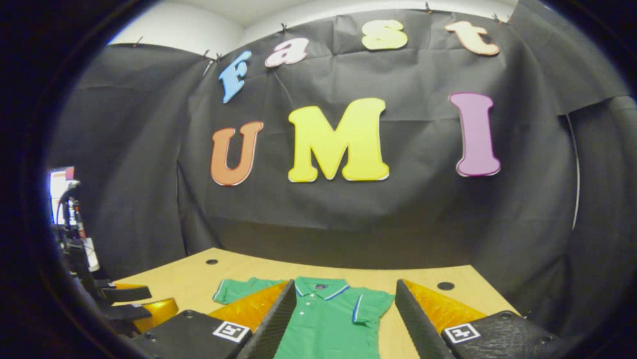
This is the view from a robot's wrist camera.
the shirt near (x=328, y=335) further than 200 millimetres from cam yep
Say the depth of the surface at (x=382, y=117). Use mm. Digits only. 625
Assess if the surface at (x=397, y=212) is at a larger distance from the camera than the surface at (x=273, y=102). nope
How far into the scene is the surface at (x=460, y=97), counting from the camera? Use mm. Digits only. 490
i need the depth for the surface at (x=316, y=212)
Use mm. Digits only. 674
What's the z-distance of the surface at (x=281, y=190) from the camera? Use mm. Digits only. 733
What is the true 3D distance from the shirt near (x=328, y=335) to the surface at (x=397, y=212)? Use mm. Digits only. 436
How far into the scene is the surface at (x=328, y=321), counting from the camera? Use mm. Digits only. 354
